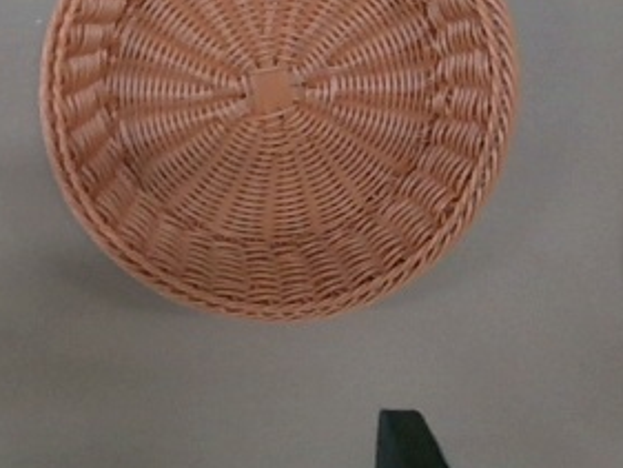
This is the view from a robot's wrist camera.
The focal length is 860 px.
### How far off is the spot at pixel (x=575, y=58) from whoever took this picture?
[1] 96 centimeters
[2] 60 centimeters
[2]

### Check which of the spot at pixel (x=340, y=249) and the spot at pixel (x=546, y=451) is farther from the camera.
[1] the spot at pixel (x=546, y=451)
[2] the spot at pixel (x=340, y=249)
[1]

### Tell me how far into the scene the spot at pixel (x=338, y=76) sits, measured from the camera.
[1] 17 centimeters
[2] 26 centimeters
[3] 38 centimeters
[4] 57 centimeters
[4]

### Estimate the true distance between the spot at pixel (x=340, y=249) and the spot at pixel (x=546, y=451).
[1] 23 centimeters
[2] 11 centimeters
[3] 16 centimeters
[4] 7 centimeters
[1]

